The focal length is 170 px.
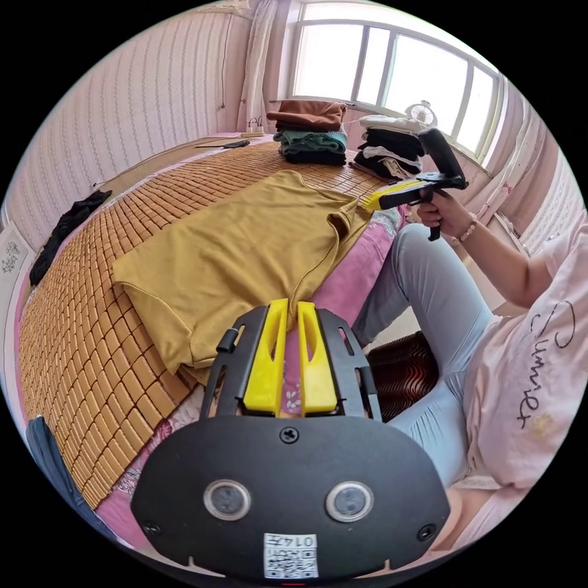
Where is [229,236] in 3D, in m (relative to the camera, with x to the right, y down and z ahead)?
(-0.126, -0.122, 0.306)

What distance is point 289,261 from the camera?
0.284m

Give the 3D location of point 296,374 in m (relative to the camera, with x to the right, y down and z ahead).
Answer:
(0.001, 0.096, 0.211)

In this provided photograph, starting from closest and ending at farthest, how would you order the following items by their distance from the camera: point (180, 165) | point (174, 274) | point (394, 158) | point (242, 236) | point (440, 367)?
point (174, 274), point (242, 236), point (440, 367), point (394, 158), point (180, 165)

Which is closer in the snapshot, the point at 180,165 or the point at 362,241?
the point at 362,241

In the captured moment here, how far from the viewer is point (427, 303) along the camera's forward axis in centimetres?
38.9

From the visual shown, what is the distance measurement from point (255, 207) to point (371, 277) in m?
0.305

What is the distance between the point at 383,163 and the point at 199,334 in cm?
91.6

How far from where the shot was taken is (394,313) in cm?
56.8

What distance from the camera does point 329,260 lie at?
0.285 meters

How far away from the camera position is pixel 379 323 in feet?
2.054

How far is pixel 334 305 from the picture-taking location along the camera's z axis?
0.861ft

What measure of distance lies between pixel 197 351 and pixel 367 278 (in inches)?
12.40

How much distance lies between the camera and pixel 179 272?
250 millimetres

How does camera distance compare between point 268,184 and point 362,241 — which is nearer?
point 362,241

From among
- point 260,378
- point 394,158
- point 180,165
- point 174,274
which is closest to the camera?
point 260,378

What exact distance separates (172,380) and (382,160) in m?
0.992

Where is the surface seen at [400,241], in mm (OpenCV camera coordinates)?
(313, -174, 441)

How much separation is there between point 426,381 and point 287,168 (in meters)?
0.902

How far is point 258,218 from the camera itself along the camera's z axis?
1.128 ft

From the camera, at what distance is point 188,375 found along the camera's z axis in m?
0.175

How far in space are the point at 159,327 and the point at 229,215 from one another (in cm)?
27.9

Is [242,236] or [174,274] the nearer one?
[174,274]
